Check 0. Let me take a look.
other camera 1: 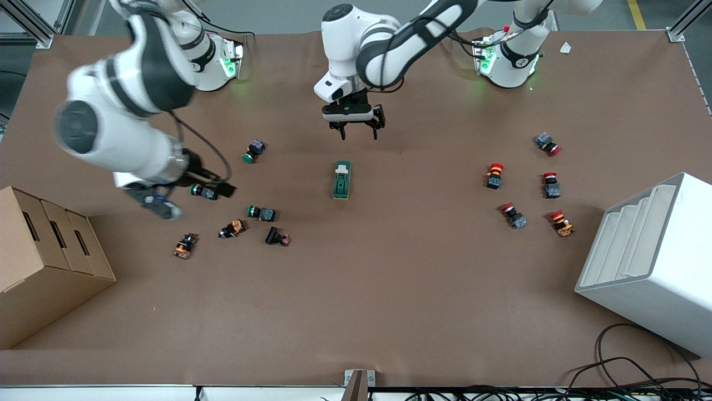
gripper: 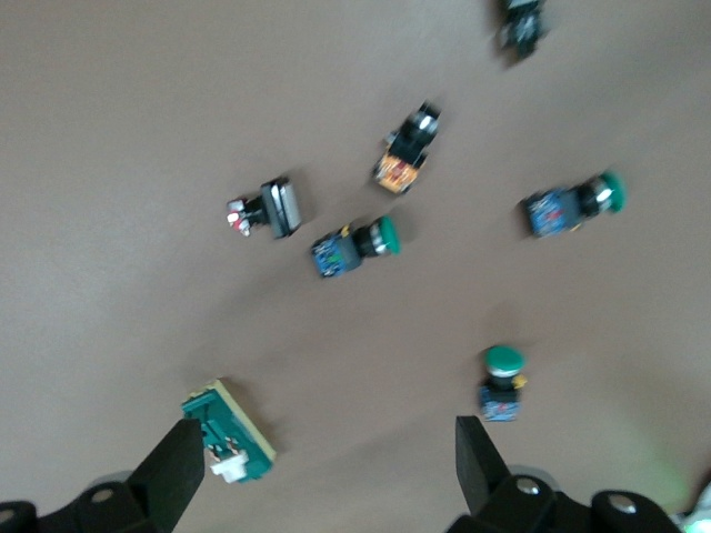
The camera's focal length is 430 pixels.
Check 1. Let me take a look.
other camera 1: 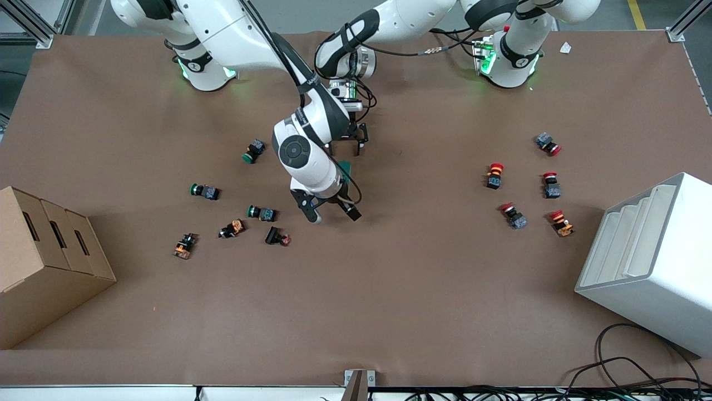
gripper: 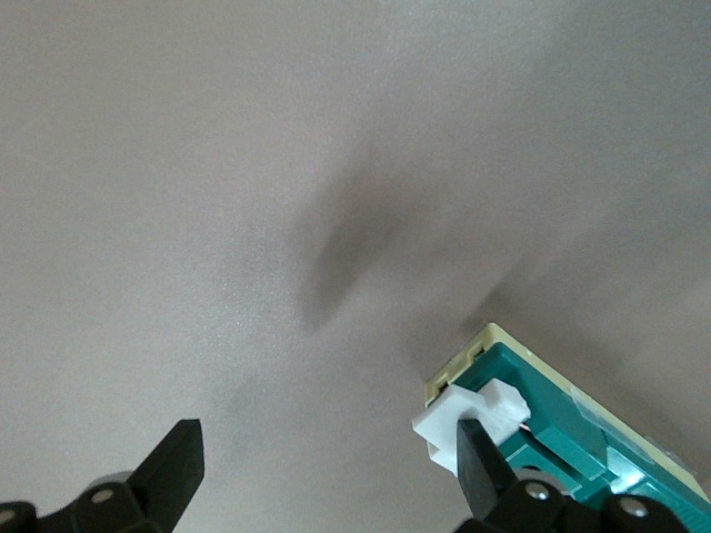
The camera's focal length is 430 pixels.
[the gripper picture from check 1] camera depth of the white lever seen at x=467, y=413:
5.8 inches.
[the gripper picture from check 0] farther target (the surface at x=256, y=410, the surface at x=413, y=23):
The surface at x=256, y=410.
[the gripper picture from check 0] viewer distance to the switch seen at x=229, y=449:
18.4 inches.
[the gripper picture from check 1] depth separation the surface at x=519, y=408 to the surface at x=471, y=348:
1.5 inches.
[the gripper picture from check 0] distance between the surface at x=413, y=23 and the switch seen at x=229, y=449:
17.9 inches.
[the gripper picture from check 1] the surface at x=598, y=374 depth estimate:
7.1 inches.
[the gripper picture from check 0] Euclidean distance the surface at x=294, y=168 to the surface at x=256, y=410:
11.0 inches.
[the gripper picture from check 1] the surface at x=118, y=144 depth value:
7.0 inches.
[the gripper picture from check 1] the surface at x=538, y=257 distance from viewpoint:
6.6 inches.
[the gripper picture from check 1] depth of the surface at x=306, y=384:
8.1 inches.
